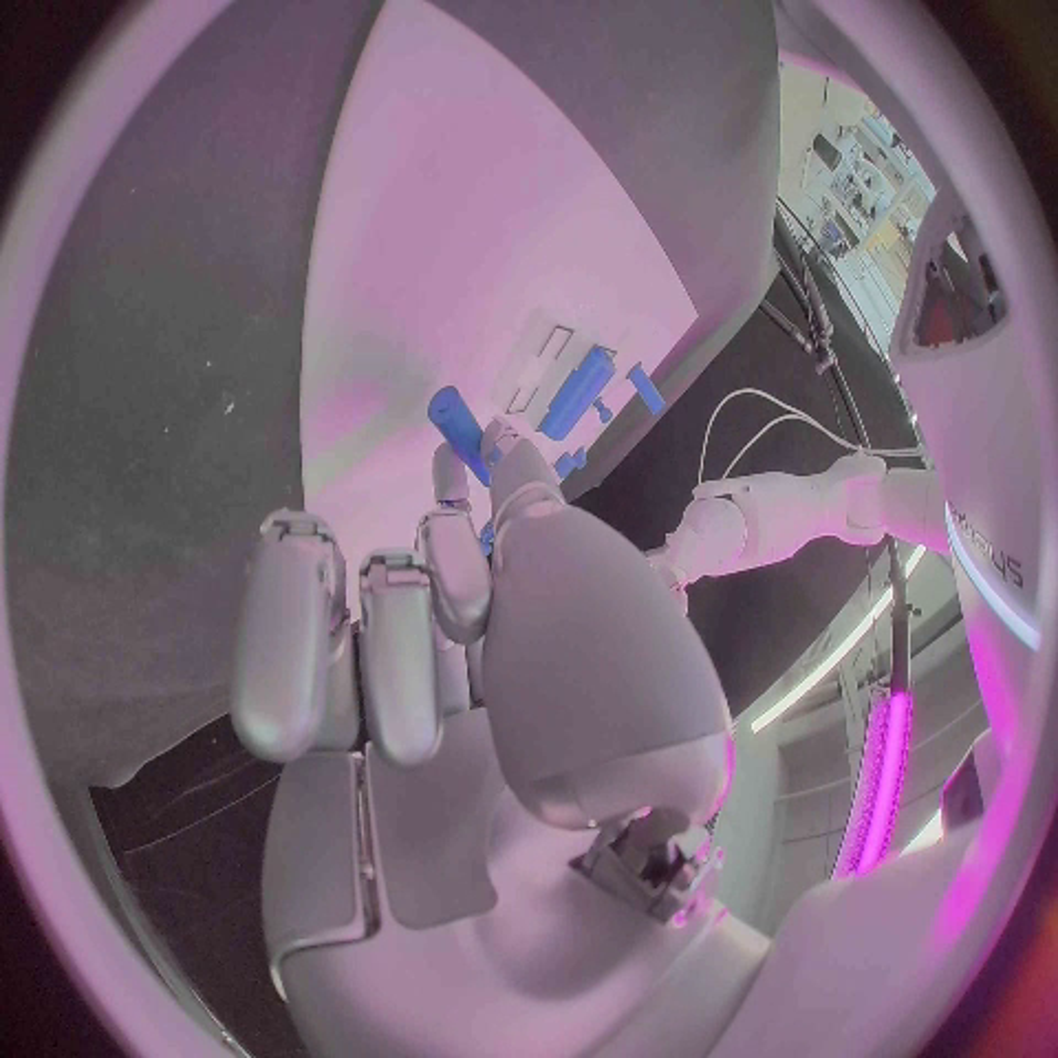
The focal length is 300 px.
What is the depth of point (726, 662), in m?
0.881
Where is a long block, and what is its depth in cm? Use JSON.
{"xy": [576, 391], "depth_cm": 18.0}
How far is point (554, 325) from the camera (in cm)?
14.0
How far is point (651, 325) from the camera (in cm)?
23.1
